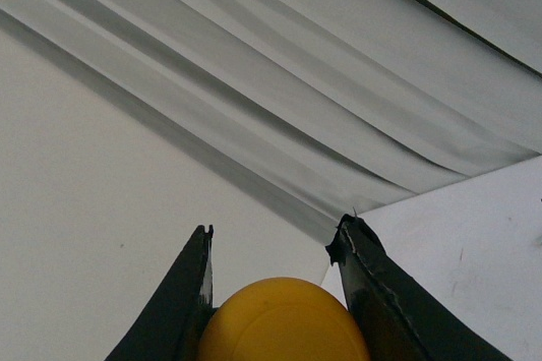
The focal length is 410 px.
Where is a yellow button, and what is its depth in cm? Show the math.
Location: (283, 329)
Edge pixels: (205, 328), (358, 328)
Size in pixels = 358 − 205 = 153 px
Real size ≈ 3.0 cm
Depth = focal length × real size / size in pixels = 410 × 3.0 / 153 = 8.0 cm
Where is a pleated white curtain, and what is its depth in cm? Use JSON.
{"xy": [325, 45], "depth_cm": 51.9}
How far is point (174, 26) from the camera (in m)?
0.62
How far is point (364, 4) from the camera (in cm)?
43.2
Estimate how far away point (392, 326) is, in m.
0.07
